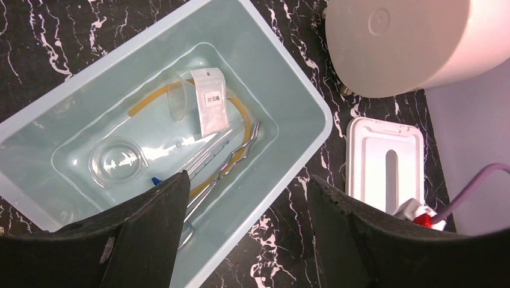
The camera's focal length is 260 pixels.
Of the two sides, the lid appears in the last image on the right.
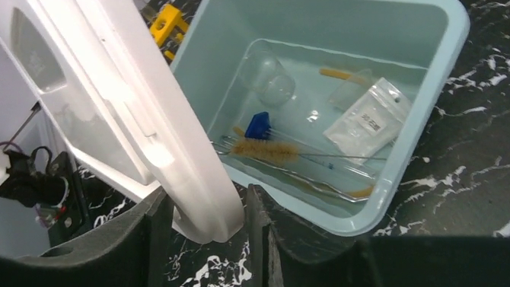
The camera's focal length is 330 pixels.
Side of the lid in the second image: left.
